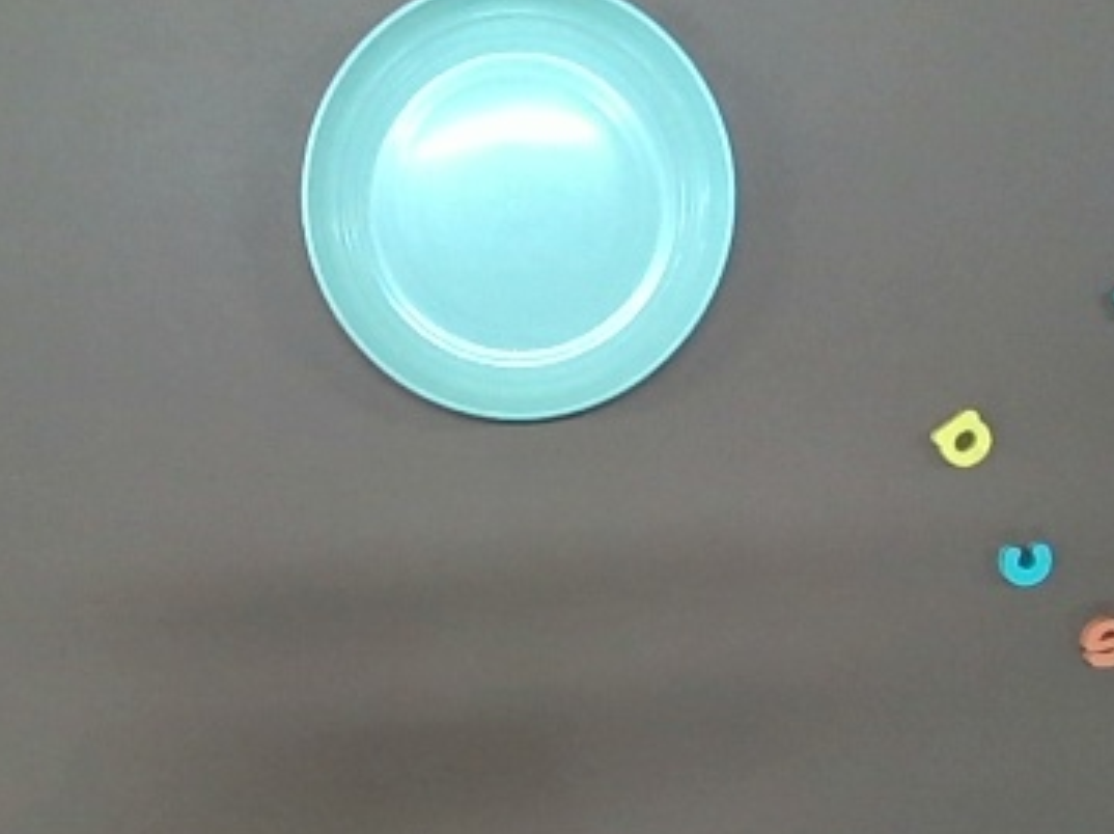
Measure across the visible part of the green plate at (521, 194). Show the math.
Real size: about 19.6 cm
Opposite edges: (303, 197), (732, 197)
Size in pixels = 732 - 303 = 429 px
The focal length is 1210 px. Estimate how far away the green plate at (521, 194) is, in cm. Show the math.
Depth = focal length * real size / size in pixels = 1210 * 19.6 / 429 = 55.3 cm
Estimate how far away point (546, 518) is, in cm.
60.5
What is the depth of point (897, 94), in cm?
56.6
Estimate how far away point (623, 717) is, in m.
0.628
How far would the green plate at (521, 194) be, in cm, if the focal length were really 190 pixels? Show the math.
Depth = focal length * real size / size in pixels = 190 * 19.6 / 429 = 8.7 cm
